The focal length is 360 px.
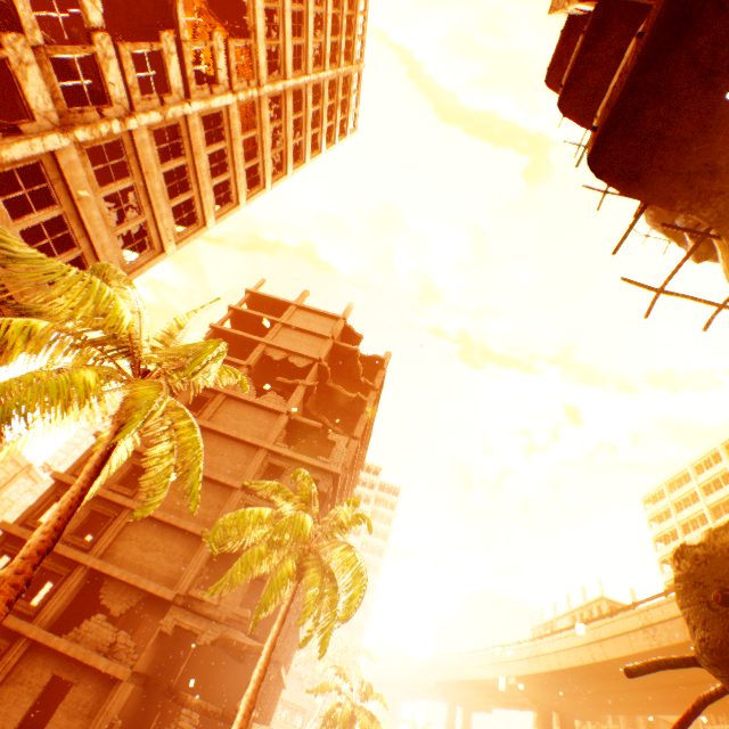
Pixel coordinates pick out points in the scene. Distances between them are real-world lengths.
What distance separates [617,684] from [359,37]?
2527 inches

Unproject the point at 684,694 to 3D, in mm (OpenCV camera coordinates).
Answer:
(29118, 30053, 33219)

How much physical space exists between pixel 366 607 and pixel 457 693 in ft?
67.9

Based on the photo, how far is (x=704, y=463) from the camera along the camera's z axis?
1914 inches

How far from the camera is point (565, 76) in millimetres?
4793

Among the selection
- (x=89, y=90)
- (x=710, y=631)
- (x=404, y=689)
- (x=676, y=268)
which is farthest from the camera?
(x=404, y=689)

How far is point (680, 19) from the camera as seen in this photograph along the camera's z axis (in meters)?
2.23

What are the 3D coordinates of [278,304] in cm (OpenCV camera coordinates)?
(-863, -600, 3659)

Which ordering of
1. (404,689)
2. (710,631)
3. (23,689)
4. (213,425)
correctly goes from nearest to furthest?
(710,631) → (23,689) → (213,425) → (404,689)

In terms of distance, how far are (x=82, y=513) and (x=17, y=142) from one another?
1915 centimetres

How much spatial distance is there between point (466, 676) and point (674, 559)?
72013 millimetres

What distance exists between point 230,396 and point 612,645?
40075 millimetres

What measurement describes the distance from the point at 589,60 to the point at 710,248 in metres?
3.25

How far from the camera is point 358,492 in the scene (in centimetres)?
6756

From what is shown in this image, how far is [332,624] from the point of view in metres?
12.9

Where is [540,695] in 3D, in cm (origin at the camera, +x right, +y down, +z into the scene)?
(2170, 4079, 4494)

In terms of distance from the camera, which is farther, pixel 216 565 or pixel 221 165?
pixel 216 565

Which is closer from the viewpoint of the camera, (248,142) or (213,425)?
(248,142)

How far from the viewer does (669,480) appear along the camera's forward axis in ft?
170

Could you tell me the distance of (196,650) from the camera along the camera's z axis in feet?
76.0

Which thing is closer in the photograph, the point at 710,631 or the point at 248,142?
the point at 710,631

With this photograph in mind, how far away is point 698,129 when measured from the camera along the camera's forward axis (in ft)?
8.19

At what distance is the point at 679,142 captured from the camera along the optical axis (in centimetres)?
257
